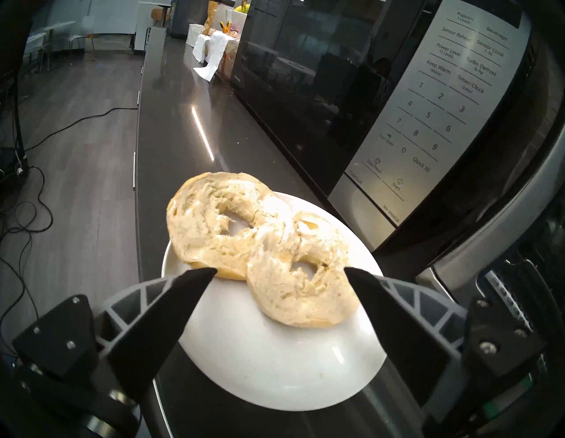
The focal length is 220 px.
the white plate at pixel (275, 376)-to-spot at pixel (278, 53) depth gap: 20.5 centimeters
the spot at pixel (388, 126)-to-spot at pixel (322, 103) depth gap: 6.9 centimeters
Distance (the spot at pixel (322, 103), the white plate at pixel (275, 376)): 27.8 centimeters
